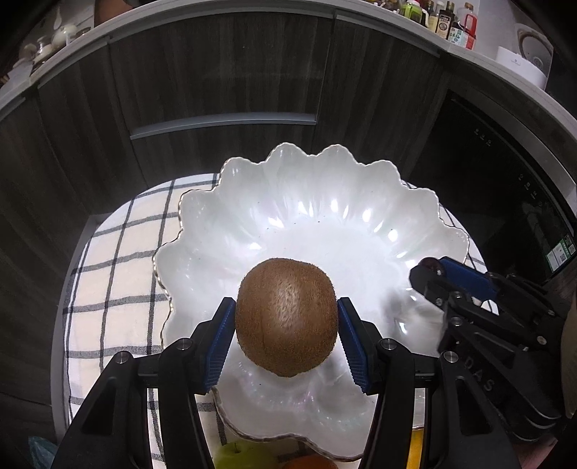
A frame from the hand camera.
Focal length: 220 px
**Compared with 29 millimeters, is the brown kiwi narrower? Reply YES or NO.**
NO.

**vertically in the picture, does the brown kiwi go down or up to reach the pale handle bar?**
Up.

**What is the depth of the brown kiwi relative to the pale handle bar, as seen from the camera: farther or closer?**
Closer.

